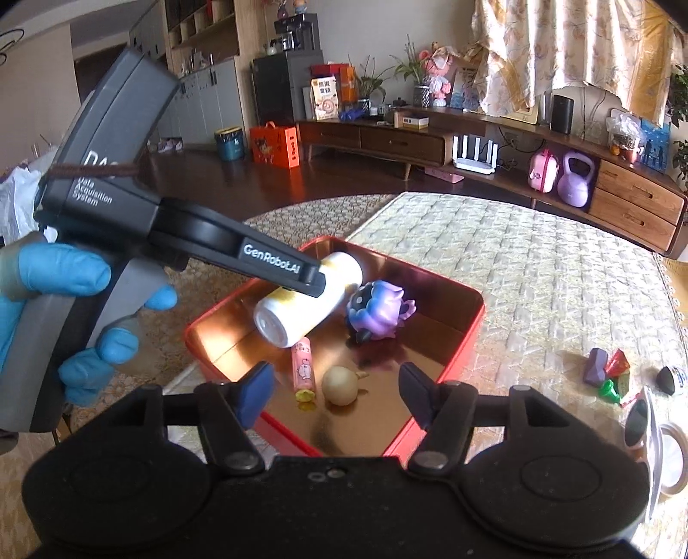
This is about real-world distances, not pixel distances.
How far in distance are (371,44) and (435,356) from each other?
2.260 m

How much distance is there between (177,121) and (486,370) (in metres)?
4.356

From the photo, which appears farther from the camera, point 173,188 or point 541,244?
point 173,188

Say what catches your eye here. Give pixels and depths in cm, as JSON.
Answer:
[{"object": "pink tube", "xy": [302, 372], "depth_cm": 24.6}]

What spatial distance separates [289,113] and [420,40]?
1.089m

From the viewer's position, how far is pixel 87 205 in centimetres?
8.7

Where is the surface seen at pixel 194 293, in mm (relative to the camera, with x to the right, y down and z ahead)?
(-184, -1, 383)

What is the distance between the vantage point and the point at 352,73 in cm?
188.9

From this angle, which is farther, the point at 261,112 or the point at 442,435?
the point at 261,112

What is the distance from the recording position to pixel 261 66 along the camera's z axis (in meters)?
1.984

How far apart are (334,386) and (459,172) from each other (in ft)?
5.477

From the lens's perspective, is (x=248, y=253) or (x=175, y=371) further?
(x=175, y=371)

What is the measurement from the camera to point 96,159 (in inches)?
3.31

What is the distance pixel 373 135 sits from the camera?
1.775 metres

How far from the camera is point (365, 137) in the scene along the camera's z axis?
1.822 meters

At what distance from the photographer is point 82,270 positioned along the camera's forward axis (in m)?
0.099

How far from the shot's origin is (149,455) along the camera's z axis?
2.01 inches

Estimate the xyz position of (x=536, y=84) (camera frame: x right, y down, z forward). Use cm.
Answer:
(101.4, -107.0, 113.6)
